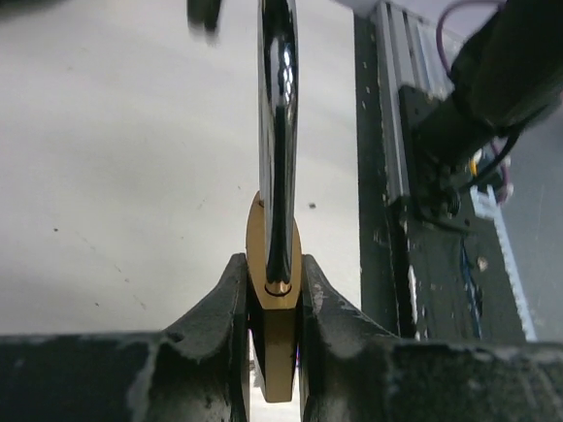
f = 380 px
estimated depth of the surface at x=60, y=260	8.5 inches
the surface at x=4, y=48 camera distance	10.9 inches
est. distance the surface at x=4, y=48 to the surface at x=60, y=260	7.0 inches
